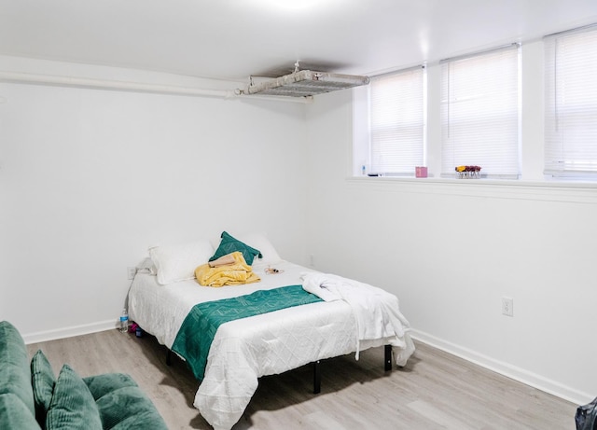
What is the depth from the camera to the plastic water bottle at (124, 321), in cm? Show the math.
Edge pixels: (124, 308), (124, 332)
Real span parallel to the image plane ≈ 21.6 cm
Span in pixels = 332 − 308 = 24 px
Focal length ≈ 490 px
Depth = focal length × real span / span in pixels = 490 × 21.6 / 24 = 441.0 cm
